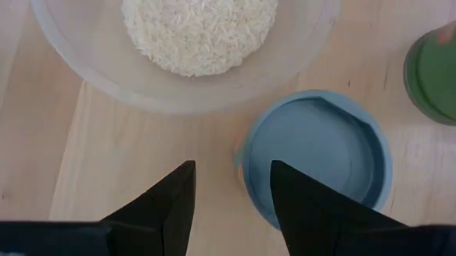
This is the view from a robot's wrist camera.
Q: With the gripper at the image centre, which of its sides is less likely to bump the green can located at (431, 57), right or left?
Options: right | left
A: left
Q: If each half of the frame held a separate inventory, which half's inventory, right or left, would be missing the green can located at (431, 57)?
Options: right | left
A: left
